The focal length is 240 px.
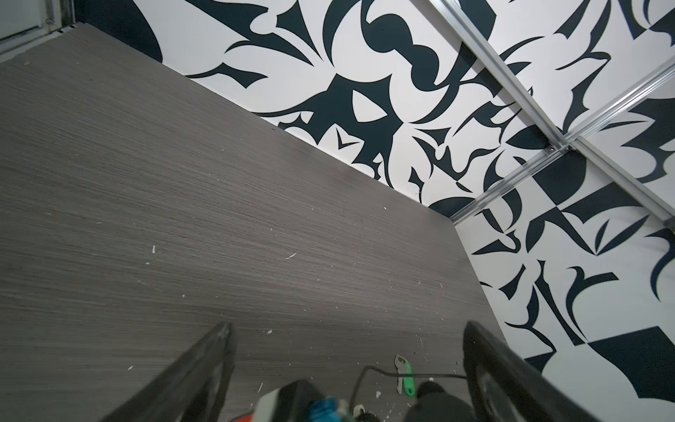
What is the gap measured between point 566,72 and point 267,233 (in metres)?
0.831

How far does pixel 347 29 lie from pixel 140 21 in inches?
16.18

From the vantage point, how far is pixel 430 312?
547 mm

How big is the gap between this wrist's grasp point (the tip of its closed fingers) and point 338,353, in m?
0.315

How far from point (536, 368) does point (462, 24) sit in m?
0.850

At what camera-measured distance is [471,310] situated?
65.5cm

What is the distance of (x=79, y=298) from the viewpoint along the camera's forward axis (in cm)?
23.6

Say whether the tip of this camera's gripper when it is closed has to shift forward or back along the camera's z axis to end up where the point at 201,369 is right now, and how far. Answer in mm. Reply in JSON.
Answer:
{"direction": "back", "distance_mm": 19}

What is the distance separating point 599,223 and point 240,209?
0.909 m

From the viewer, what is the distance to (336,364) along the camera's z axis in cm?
35.0

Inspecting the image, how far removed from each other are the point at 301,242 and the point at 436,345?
1.145 feet

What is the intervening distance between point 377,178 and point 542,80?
505 mm

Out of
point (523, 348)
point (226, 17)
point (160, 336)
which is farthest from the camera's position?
point (523, 348)

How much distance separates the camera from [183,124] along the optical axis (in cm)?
43.2

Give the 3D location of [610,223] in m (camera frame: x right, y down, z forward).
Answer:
(0.706, 0.056, 0.628)

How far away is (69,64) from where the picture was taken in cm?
36.8

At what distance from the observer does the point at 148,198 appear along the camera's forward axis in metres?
0.326

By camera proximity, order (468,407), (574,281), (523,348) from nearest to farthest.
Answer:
(468,407), (574,281), (523,348)

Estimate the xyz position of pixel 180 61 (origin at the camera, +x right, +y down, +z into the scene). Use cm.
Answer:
(-36.2, -28.6, 51.3)

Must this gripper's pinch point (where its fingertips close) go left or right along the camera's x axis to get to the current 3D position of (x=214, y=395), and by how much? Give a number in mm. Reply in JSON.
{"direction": "left", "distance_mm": 46}

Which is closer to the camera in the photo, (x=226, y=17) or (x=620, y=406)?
(x=226, y=17)

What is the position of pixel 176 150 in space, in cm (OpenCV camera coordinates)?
(-28.5, -8.0, 39.4)

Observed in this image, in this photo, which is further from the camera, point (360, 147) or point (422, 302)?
point (360, 147)

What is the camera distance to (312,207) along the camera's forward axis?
512 mm

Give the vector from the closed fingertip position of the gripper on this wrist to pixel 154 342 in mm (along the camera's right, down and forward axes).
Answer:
(-202, 89, 155)

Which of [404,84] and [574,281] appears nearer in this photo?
[404,84]

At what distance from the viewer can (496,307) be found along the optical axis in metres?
0.785
